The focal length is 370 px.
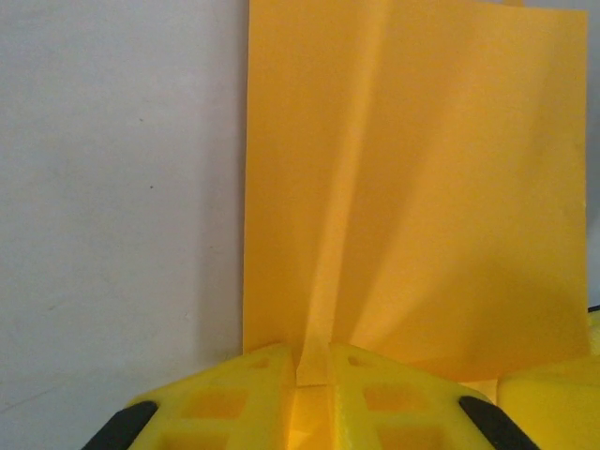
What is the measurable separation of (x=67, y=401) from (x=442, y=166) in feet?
0.337

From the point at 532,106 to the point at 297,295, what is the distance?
0.086 meters

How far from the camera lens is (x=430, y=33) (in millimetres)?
92

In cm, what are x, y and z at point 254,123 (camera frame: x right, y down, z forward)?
(-1.0, -2.2, 8.1)

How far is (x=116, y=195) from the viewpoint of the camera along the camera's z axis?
2.88 inches

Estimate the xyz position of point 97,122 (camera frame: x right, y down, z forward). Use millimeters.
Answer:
(-39, -20, 70)

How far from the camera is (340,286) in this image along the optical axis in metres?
0.092

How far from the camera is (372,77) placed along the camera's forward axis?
89mm

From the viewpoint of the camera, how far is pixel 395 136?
0.093 meters

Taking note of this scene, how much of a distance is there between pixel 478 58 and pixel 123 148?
0.091 metres

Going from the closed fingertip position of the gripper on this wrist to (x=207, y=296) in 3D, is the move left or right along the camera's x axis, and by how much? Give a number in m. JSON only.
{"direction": "left", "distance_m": 0.022}

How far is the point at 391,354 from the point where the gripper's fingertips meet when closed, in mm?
23

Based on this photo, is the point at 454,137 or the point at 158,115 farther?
the point at 454,137

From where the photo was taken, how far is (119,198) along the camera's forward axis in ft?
0.241

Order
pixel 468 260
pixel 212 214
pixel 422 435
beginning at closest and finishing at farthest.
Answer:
pixel 422 435, pixel 212 214, pixel 468 260

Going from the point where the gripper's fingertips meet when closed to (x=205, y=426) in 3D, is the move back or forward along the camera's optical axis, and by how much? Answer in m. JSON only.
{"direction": "back", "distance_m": 0.035}

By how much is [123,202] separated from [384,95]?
65 millimetres

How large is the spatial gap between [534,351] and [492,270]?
2.9cm

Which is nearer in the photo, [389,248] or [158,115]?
[158,115]

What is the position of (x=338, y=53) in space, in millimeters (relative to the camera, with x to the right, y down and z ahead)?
(9, -40, 86)

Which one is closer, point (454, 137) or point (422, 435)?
point (422, 435)

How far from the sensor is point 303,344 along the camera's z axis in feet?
0.296

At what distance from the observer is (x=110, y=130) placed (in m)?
0.071

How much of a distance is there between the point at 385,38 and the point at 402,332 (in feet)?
0.247

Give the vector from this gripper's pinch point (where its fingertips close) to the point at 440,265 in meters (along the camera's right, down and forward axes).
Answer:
(0.037, -0.024, 0.008)

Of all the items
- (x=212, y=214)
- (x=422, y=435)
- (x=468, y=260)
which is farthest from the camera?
(x=468, y=260)

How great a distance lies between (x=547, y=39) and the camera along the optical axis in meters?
0.103
